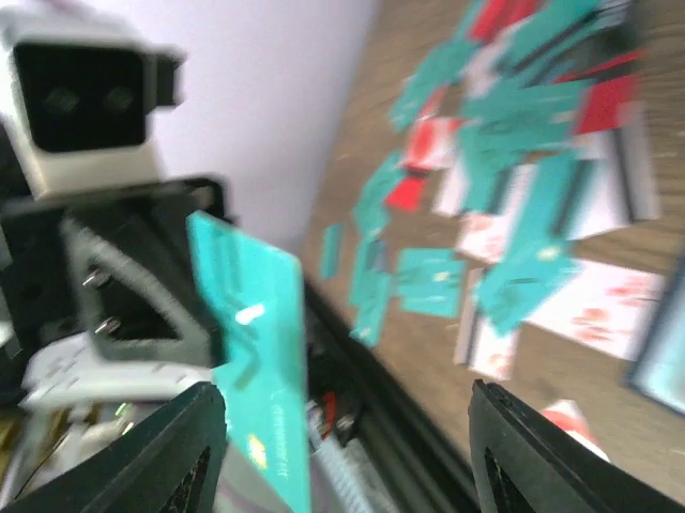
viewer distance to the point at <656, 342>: 0.23 metres
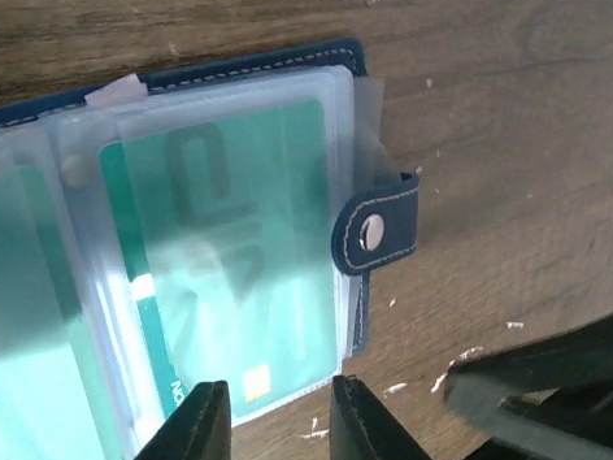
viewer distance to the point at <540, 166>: 0.21 metres
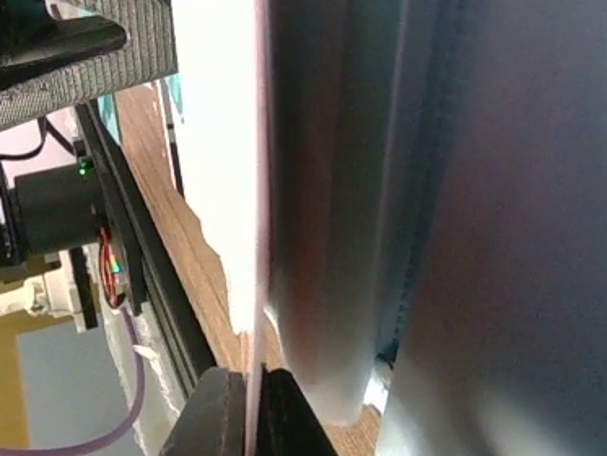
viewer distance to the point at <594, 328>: 0.07 metres
